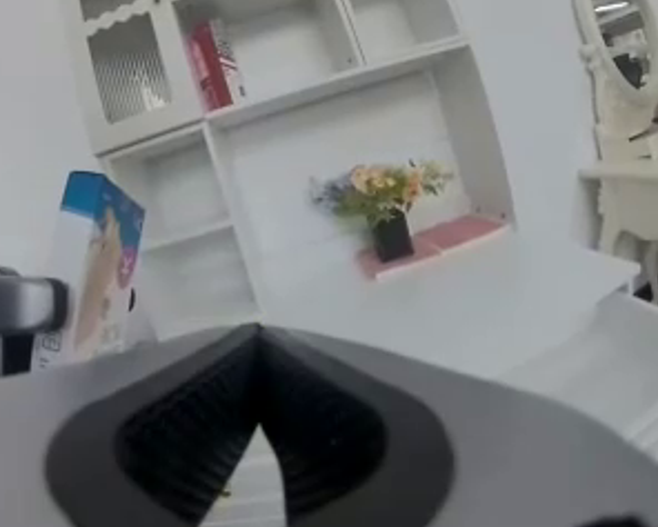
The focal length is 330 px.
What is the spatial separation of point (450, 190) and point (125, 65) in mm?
1016

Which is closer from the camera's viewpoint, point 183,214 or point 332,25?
point 332,25

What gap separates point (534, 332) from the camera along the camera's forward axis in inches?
21.51

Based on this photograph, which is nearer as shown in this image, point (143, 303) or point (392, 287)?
point (392, 287)

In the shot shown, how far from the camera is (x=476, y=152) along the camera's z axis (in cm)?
92.4

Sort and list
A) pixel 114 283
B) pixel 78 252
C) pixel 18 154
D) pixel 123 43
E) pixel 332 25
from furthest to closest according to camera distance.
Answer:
pixel 18 154 → pixel 332 25 → pixel 123 43 → pixel 114 283 → pixel 78 252

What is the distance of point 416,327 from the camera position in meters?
0.662

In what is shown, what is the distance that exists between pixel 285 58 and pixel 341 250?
617 mm

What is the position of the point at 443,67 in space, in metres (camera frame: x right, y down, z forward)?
(0.359, -0.553, 0.871)

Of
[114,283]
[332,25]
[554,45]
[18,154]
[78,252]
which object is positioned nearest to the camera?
[78,252]

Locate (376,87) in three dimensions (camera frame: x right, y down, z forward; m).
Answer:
(0.162, -0.528, 0.944)

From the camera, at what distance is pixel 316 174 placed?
0.997m

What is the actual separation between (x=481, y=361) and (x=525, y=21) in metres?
1.172

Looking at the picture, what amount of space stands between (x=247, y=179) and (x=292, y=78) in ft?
1.105

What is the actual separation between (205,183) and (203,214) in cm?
9.9

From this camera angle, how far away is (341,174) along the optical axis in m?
1.006

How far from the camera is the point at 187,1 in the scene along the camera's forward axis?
2.000 feet

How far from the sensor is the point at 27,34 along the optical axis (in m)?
0.697

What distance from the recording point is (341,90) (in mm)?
869

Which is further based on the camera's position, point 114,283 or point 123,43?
point 123,43

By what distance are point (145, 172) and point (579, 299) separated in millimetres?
1098

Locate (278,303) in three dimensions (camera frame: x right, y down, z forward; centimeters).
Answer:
(-13.1, 10.9, 91.5)

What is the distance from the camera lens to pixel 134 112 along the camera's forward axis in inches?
25.68
